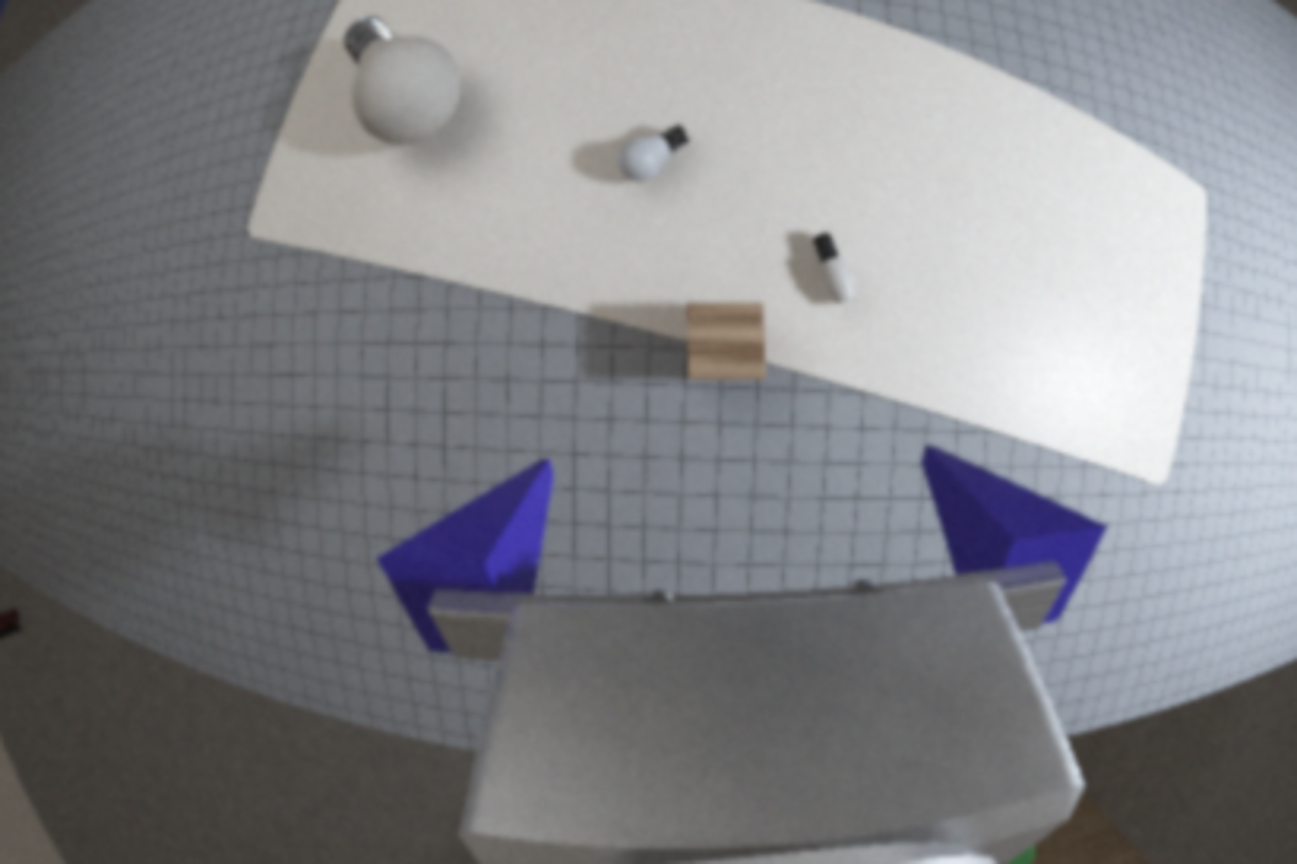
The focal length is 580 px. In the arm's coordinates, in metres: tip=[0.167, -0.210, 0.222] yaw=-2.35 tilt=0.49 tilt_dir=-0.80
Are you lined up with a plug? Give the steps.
Plug: pixel (833, 270)
Going straight down, the gripper lands at: (721, 421)
Gap right in the picture ≈ 0.053 m
Gap up in the picture ≈ 0.069 m
Picture right, in the arm's axes = (cos(yaw), sin(yaw)) = (cos(-2.35), sin(-2.35)) = (-0.703, -0.711)
Picture up, in the arm's axes = (-sin(yaw), cos(yaw)) = (0.711, -0.703)
Move = gap right × picture right + gap up × picture up = 0.053 × (-0.703, -0.711) + 0.069 × (0.711, -0.703) = (0.012, -0.086) m
Target = tip + move = (0.167, -0.210) + (0.012, -0.086) = (0.179, -0.296) m
Distance to move = √(0.012² + (-0.086)²) = 0.087 m
Lined up (within 0.02 m)? 0.087 ≥ 0.02, so no
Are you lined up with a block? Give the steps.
Block: pixel (726, 340)
Going straight down, the gripper lands at: (721, 421)
Gap right in the picture ≈ 0.002 m
Gap up in the picture ≈ 0.037 m
Picture right, in the arm's axes = (cos(yaw), sin(yaw)) = (cos(-2.35), sin(-2.35)) = (-0.703, -0.711)
Picture up, in the arm's axes = (-sin(yaw), cos(yaw)) = (0.711, -0.703)
Move = gap right × picture right + gap up × picture up = 0.002 × (-0.703, -0.711) + 0.037 × (0.711, -0.703) = (0.025, -0.027) m
Target = tip + move = (0.167, -0.210) + (0.025, -0.027) = (0.192, -0.237) m
Distance to move = √(0.025² + (-0.027)²) = 0.037 m
Lined up (within 0.02 m)? 0.037 ≥ 0.02, so no
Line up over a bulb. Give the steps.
Bulb: pixel (650, 153)
Going straight down, the gripper lands at: (721, 421)
Gap right in the picture ≈ -0.030 m
Gap up in the picture ≈ 0.125 m
Picture right, in the arm's axes = (cos(yaw), sin(yaw)) = (cos(-2.35), sin(-2.35)) = (-0.703, -0.711)
Picture up, in the arm's axes = (-sin(yaw), cos(yaw)) = (0.711, -0.703)
Move = gap right × picture right + gap up × picture up = -0.030 × (-0.703, -0.711) + 0.125 × (0.711, -0.703) = (0.110, -0.067) m
Target = tip + move = (0.167, -0.210) + (0.110, -0.067) = (0.277, -0.277) m
Distance to move = √(0.110² + (-0.067)²) = 0.129 m
Lined up before moving (within 0.02 m)? 0.129 ≥ 0.02, so no
